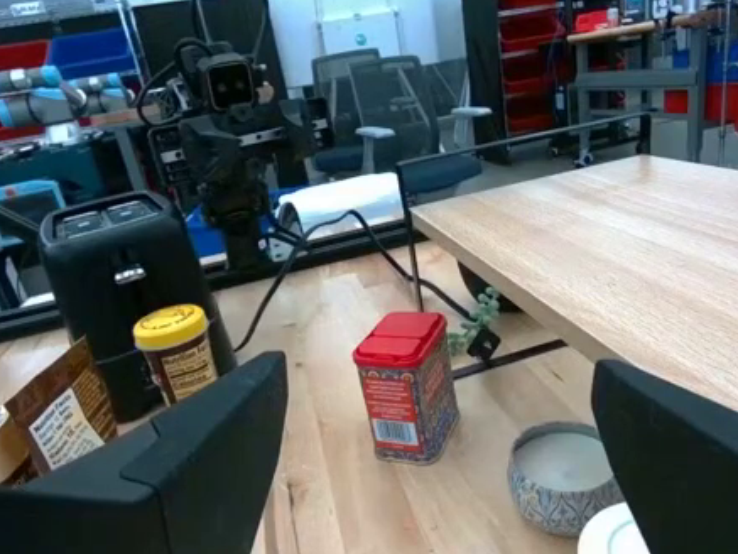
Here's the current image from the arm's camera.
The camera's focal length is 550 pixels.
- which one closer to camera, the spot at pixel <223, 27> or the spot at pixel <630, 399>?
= spot at pixel <630, 399>
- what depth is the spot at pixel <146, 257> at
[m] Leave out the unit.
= 0.455
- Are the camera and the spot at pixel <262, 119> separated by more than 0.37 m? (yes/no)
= Yes
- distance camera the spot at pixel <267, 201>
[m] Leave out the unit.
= 0.741
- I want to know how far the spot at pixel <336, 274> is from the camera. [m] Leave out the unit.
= 0.727
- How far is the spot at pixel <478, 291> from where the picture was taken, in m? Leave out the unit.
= 0.535
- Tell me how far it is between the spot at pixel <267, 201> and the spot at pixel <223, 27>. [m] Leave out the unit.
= 3.280
